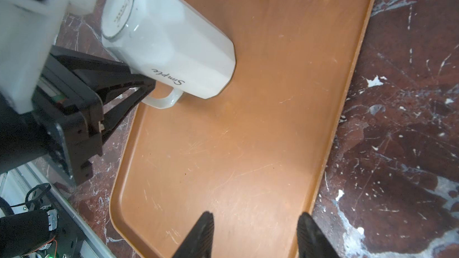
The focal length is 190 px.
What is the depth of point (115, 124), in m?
0.176
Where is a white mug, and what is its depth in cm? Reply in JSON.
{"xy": [171, 40], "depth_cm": 16.4}
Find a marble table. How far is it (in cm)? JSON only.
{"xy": [440, 118], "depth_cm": 14.7}
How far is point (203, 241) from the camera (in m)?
0.075
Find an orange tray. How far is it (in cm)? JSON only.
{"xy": [281, 106], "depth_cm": 19.9}
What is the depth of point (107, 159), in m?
0.322
